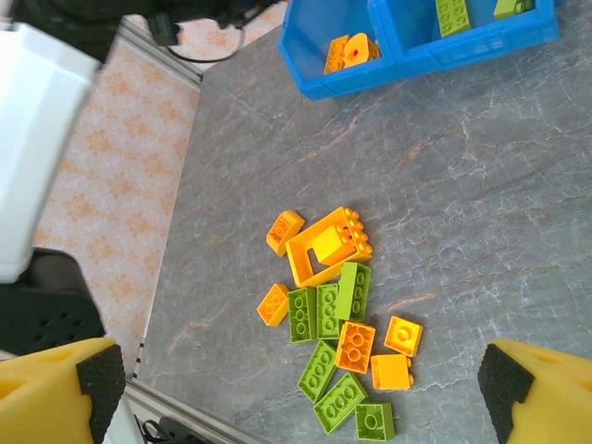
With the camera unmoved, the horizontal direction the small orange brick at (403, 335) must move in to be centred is left.
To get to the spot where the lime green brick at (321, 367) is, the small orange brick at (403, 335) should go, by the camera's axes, 81 millimeters left, 53 millimeters down and 48 millimeters forward.
